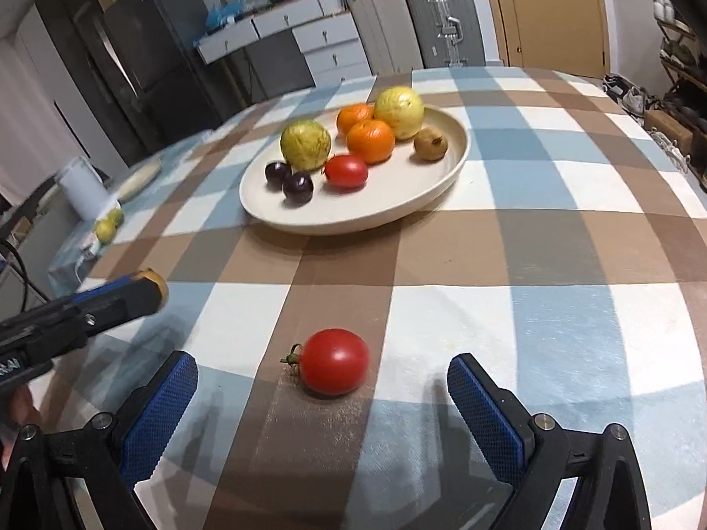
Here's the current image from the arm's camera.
Which is farther away in this picture, the red tomato @ (333, 362) or the plate @ (145, 175)? Answer: The plate
narrower than 2 inches, the red tomato @ (333, 362)? Answer: Yes
Distance, the small brown fruit @ (430, 144) to the plate @ (145, 175)? Answer: 35.3 inches
